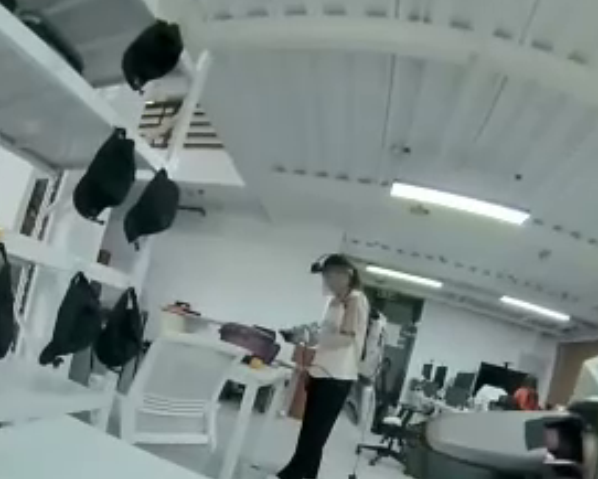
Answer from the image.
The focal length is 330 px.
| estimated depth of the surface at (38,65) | 60 cm. |
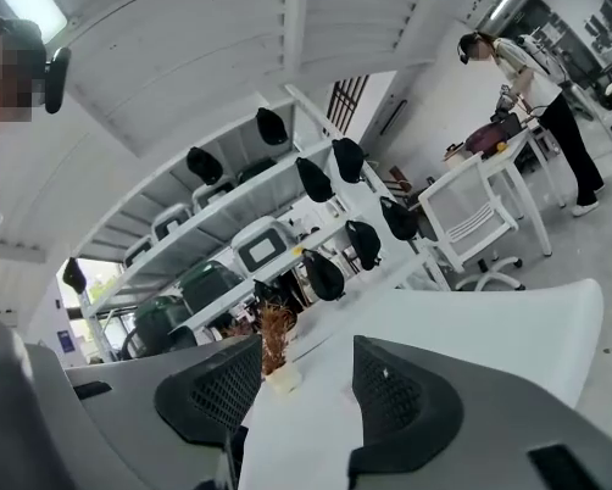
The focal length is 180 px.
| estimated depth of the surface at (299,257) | 87 cm. |
